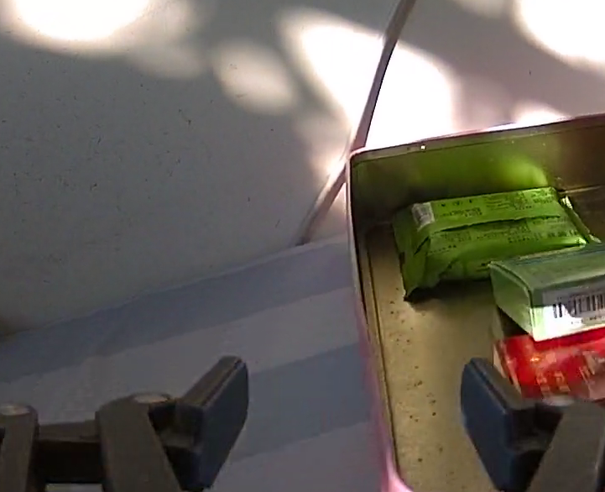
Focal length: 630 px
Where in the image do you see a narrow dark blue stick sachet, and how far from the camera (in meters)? No narrow dark blue stick sachet visible.
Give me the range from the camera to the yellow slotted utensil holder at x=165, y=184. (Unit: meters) Yellow slotted utensil holder not visible.
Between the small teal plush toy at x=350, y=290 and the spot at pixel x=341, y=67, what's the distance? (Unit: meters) Small teal plush toy not found.
